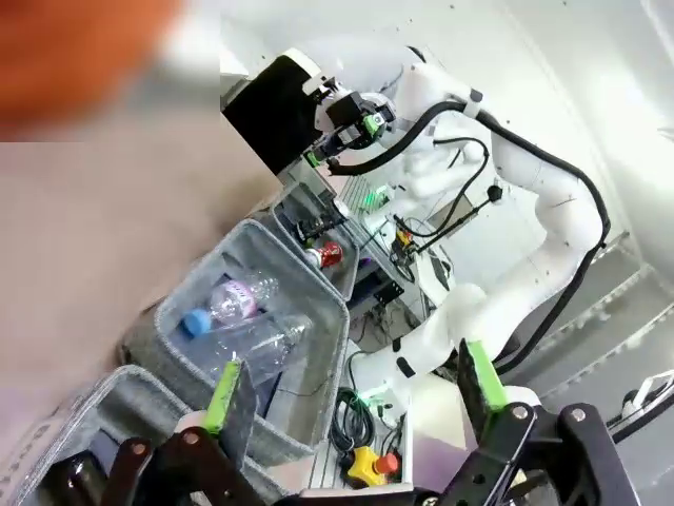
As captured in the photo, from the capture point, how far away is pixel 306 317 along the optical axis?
1.979 feet

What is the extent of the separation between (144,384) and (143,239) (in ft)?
0.85

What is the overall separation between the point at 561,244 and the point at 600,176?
3093 mm

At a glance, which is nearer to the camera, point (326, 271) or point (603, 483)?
point (603, 483)

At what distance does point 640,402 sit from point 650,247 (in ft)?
8.36

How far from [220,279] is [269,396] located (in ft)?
0.61

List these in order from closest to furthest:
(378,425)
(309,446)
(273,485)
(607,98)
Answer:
(273,485), (309,446), (378,425), (607,98)

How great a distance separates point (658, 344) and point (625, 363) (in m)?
0.34

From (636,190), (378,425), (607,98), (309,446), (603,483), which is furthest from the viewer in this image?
(636,190)

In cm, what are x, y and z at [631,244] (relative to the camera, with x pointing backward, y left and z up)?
(-293.5, -285.9, 14.7)

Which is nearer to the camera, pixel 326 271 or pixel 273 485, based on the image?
pixel 273 485

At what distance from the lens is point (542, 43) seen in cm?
255.3

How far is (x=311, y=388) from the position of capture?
496 mm

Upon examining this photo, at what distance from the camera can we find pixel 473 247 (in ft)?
11.42

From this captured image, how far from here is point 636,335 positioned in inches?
95.00

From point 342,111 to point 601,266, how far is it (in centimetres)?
358.0

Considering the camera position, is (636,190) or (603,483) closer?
(603,483)

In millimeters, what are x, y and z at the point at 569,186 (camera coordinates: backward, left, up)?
(-619, -437, 137)

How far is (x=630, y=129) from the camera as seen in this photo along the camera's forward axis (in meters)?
2.30

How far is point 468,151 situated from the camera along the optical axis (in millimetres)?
1686

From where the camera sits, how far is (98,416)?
11.06 inches

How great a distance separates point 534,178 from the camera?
64.1 cm

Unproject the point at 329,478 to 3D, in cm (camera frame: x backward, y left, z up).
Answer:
(-67.9, 1.6, -43.8)
